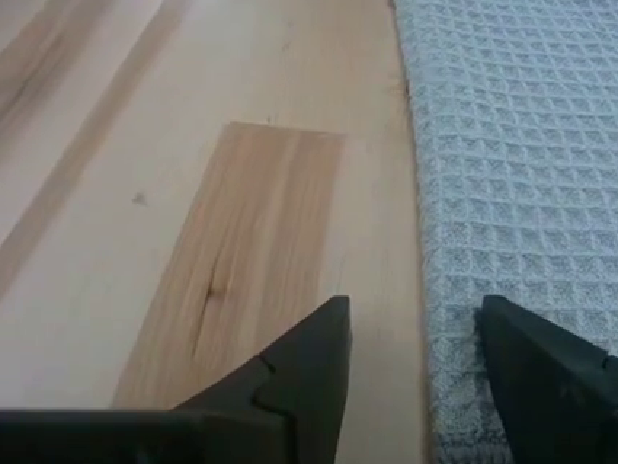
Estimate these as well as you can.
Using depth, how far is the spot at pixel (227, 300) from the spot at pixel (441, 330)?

roughly 5.1 cm

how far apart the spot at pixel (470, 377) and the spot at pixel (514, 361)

Roughly 2.0 cm in a straight line.

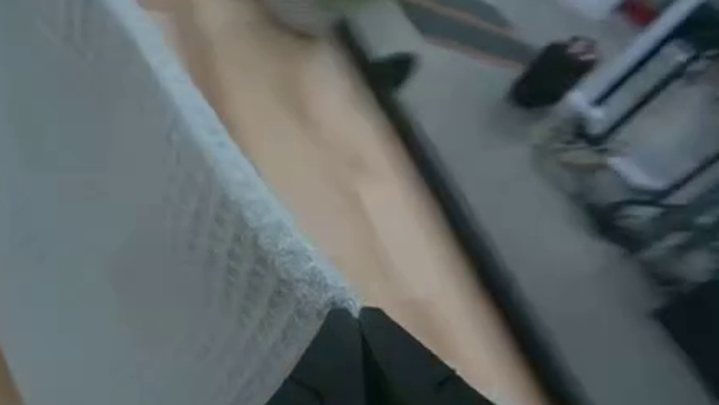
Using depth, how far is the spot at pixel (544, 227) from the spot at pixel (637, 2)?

roughly 332.1 cm

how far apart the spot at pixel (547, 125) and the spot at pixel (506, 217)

Roughly 125.1 cm in a straight line.

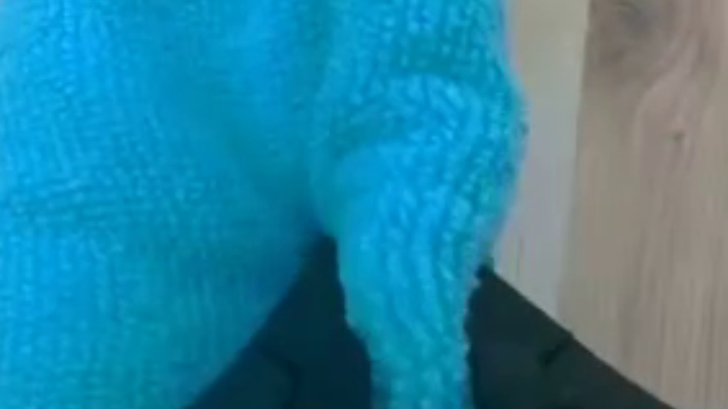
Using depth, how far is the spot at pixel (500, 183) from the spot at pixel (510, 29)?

roughly 4.6 cm

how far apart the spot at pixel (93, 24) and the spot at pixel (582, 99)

Roughly 7.5 cm in a straight line.

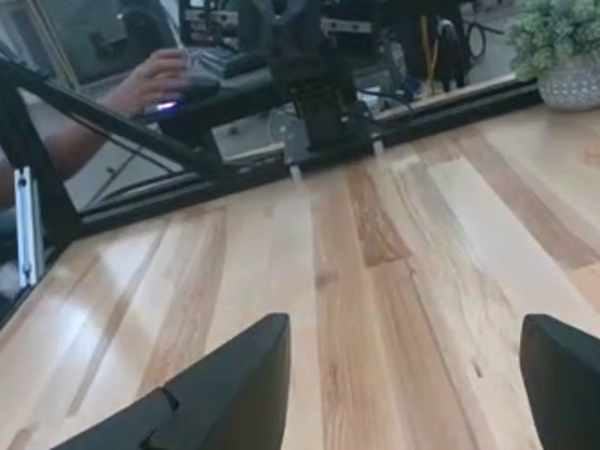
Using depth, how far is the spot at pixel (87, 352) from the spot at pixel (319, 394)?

roughly 23.5 cm

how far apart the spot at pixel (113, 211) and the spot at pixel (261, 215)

Roughly 23.3 cm in a straight line.

